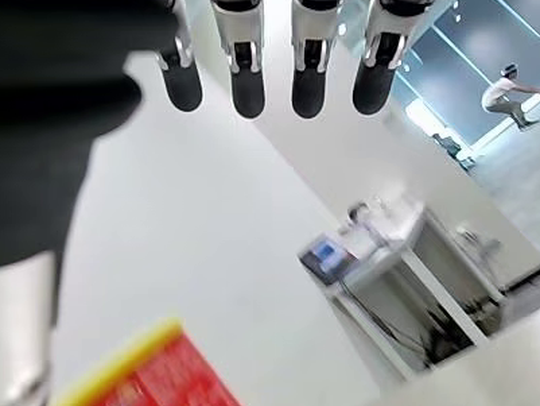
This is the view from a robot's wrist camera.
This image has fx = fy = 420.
Judge whether pixel <383, 215> lies more than 0.8 metres away from the camera.
[A] Yes [B] No
Answer: A
Is pixel <237, 309> or is pixel <300, 55> the farther one from the camera?
[A] pixel <237, 309> [B] pixel <300, 55>
Answer: A
Pixel <318, 356> closer than 2 metres to the lens?
[A] Yes [B] No
Answer: A
Work out how far pixel <244, 235> is from the camera's viewpoint.
[A] 1.35 metres [B] 2.42 metres [C] 0.42 metres [D] 0.75 metres
Answer: A
How far back from the lens is pixel <329, 327>?
[A] 2.73 metres [B] 1.40 metres [C] 5.34 metres
Answer: B
Depth estimate for pixel <375, 360>, please.
[A] 3.22 metres [B] 1.49 metres [C] 6.95 metres
Answer: B
